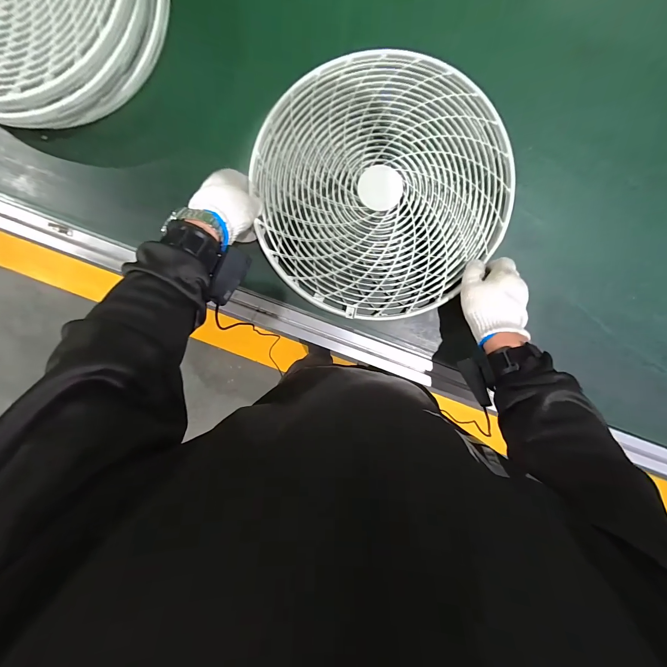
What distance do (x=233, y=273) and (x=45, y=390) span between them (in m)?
0.21

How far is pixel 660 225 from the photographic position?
0.47 m

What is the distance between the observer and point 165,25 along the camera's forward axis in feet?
1.56

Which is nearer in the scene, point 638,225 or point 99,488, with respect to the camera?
point 99,488

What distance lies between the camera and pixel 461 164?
1.559ft

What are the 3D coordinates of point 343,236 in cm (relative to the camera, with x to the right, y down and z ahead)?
(1.6, -15.4, 48.3)

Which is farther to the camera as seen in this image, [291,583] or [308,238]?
[308,238]

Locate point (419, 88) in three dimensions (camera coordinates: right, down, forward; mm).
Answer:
(132, -375, 466)

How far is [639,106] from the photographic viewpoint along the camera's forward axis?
0.47 meters

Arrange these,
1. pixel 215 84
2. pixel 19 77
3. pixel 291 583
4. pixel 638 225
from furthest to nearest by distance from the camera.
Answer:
1. pixel 215 84
2. pixel 638 225
3. pixel 19 77
4. pixel 291 583

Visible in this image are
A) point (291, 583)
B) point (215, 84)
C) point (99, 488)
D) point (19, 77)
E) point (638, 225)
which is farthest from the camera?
point (215, 84)

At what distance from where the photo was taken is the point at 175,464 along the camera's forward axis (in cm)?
20.0

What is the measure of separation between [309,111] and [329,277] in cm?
25.7

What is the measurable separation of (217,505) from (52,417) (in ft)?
0.45

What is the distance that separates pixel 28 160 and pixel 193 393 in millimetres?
974

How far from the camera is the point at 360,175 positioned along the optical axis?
47.7cm

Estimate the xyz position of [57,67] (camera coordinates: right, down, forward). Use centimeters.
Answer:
(-37.3, -36.1, 40.8)

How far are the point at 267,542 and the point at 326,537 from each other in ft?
0.14

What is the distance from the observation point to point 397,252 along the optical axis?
19.33 inches

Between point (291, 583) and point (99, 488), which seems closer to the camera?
point (99, 488)

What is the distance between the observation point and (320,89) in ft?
1.54

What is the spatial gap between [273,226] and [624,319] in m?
0.59

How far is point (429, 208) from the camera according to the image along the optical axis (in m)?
0.48
